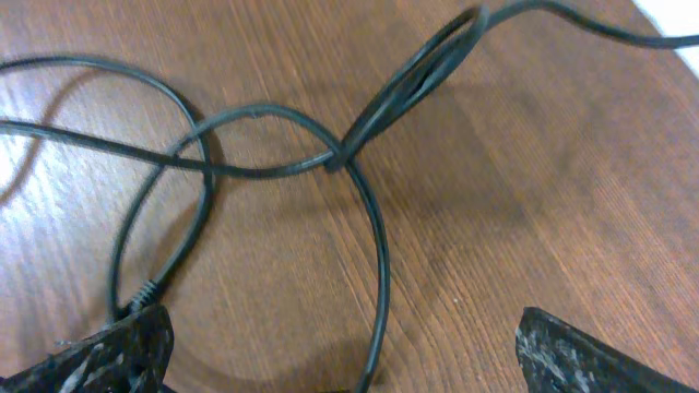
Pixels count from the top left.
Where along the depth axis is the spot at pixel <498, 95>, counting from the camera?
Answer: approximately 22.2 cm
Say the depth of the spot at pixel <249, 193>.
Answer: approximately 20.4 cm
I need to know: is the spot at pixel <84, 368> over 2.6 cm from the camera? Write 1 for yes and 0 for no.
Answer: 1
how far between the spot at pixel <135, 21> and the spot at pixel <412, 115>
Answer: approximately 19.9 cm
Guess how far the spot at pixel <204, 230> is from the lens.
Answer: approximately 19.8 cm
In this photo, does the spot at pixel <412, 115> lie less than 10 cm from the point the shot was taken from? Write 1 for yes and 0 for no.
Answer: 0
